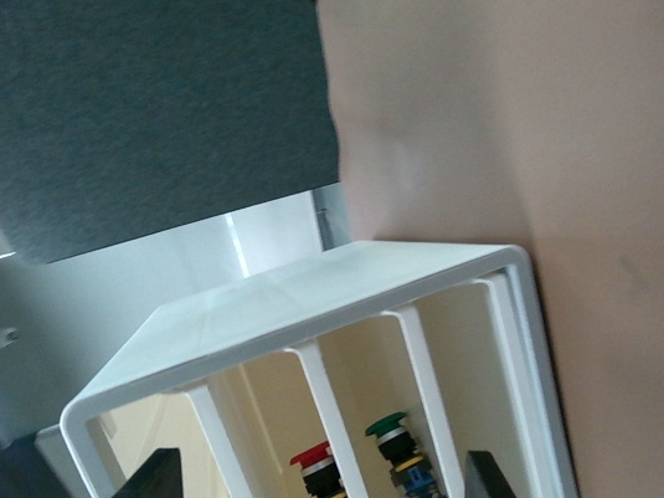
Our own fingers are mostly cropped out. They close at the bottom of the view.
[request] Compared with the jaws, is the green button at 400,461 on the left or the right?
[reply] Right.
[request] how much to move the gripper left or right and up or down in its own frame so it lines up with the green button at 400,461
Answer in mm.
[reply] Right by 48 millimetres; down by 92 millimetres.
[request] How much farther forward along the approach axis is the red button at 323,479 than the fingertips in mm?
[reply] Around 198 millimetres.
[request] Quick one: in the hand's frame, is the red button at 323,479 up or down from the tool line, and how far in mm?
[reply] Down by 99 millimetres.
